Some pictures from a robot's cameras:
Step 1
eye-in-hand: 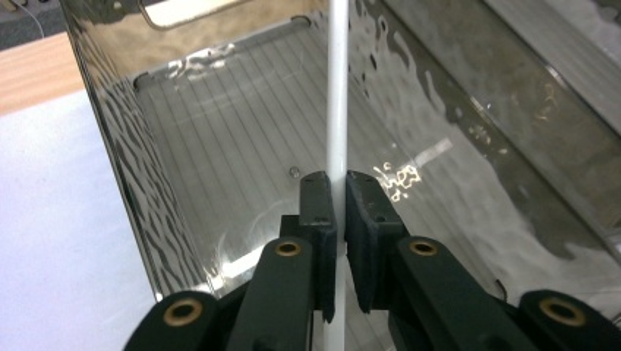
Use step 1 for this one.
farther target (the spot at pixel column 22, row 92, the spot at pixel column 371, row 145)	spot at pixel column 22, row 92
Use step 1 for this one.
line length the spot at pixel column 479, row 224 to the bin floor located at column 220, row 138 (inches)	6.7
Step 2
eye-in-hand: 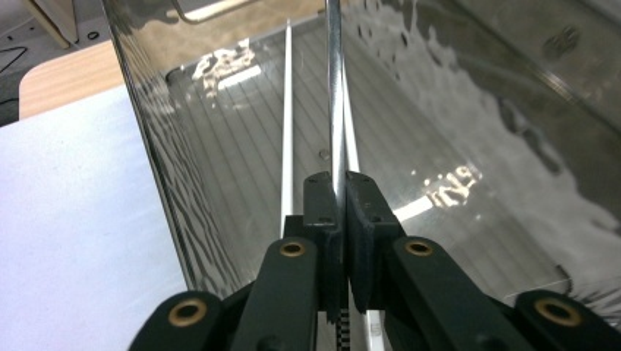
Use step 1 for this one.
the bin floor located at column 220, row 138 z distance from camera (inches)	8.6
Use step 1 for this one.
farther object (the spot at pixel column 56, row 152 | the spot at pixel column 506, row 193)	spot at pixel column 56, row 152
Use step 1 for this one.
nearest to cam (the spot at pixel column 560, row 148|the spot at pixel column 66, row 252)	spot at pixel column 560, row 148
